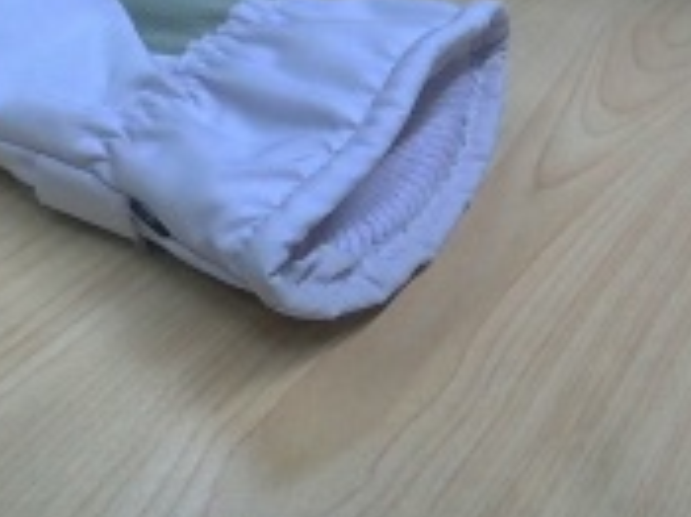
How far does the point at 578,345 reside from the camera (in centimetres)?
18.0

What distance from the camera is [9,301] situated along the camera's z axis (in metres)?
0.176

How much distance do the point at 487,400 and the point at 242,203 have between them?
0.195ft

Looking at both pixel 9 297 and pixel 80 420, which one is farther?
pixel 9 297

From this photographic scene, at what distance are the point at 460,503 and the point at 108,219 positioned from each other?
0.092 meters

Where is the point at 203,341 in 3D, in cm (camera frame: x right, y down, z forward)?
(-2.9, 1.6, 17.2)

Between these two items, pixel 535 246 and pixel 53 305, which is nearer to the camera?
pixel 53 305

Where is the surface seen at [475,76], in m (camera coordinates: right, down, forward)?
(0.029, -0.041, 0.196)

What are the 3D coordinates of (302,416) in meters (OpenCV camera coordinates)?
(-0.008, 0.029, 0.161)

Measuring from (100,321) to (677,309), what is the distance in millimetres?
122

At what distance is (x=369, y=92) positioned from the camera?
17.3cm

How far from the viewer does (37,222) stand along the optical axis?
0.640ft

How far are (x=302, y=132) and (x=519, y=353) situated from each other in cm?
6.2

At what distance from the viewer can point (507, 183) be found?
0.220 meters

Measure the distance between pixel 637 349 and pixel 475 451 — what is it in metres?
0.045

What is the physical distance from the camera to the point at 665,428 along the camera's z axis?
0.166m

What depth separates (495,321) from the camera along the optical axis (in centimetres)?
18.3

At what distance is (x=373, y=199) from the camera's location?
0.176m

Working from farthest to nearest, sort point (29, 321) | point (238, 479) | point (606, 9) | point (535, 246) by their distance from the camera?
1. point (606, 9)
2. point (535, 246)
3. point (29, 321)
4. point (238, 479)

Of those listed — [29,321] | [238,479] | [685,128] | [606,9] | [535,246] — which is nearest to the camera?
[238,479]

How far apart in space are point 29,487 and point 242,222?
2.30 inches

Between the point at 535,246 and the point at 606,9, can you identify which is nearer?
the point at 535,246

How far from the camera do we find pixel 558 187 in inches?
8.68
